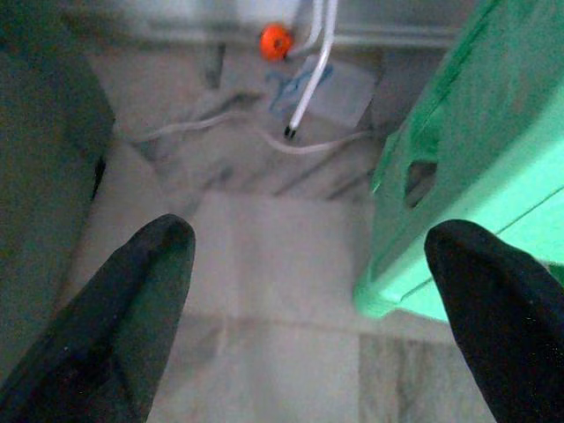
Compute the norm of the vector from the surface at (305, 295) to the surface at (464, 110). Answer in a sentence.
The distance from the surface at (305, 295) to the surface at (464, 110) is 19.6 in.
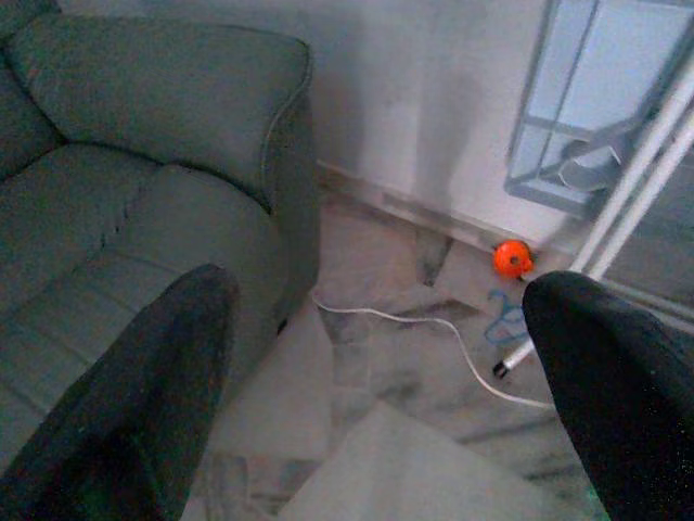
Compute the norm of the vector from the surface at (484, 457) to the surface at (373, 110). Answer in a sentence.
The distance from the surface at (484, 457) to the surface at (373, 110) is 31.1 in.
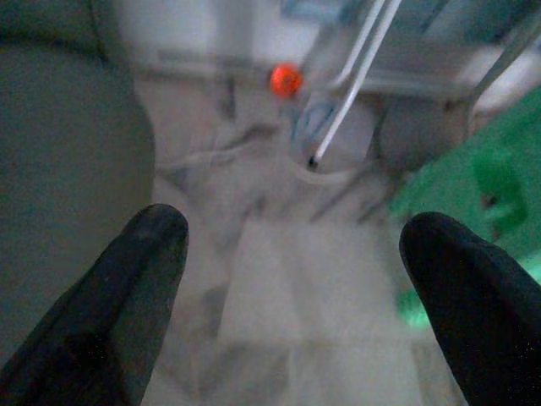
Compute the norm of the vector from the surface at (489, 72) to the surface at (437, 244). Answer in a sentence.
The distance from the surface at (489, 72) to the surface at (437, 244) is 39.8 in.
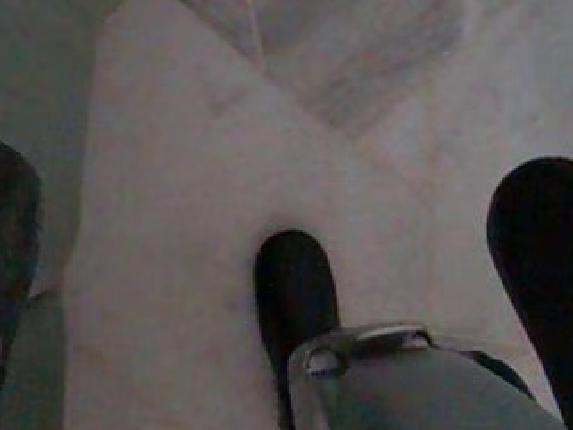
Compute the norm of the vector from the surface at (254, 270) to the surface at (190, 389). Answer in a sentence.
The distance from the surface at (254, 270) to the surface at (190, 389) is 4.9 in.
